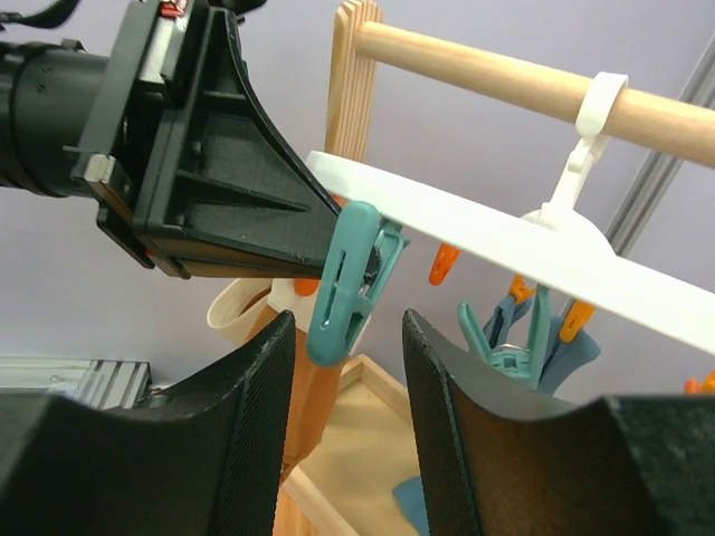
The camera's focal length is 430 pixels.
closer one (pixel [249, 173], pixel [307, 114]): pixel [249, 173]
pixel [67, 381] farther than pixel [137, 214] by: 0.543 metres
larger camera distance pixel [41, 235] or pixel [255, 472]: pixel [41, 235]
